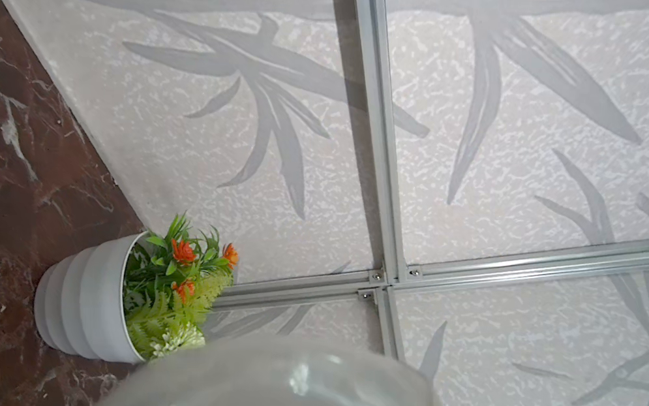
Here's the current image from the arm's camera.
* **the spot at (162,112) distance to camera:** 23 in.
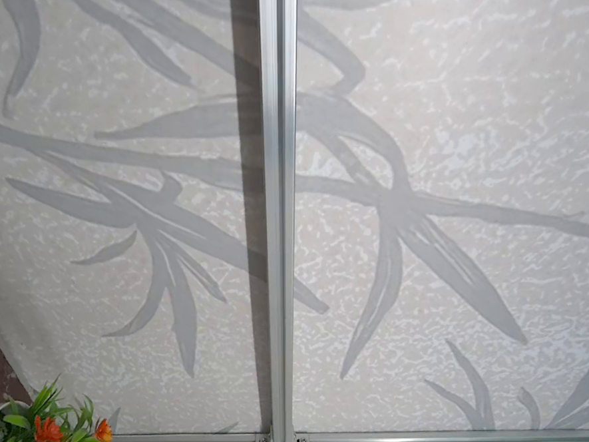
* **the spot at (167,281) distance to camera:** 22 in.
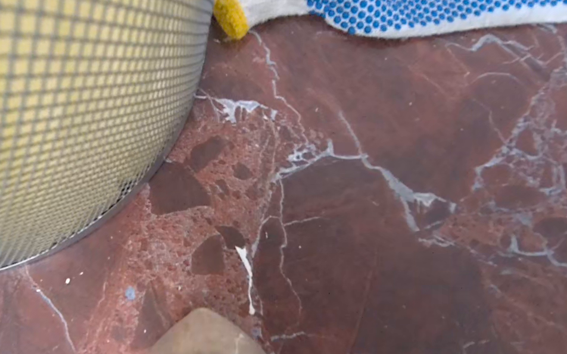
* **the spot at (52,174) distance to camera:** 4 in.
